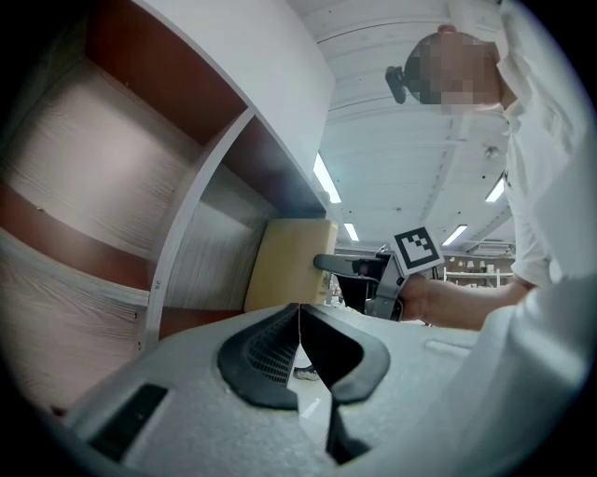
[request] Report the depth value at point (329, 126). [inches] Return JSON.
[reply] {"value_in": 59.7}
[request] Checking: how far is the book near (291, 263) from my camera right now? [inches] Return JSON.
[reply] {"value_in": 10.5}
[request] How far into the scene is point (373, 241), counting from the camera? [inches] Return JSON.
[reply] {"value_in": 184.2}
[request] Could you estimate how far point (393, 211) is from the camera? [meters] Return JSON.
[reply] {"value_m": 2.886}
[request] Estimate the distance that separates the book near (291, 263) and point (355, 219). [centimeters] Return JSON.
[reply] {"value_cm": 376.8}
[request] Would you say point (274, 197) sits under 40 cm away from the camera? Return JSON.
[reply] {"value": true}
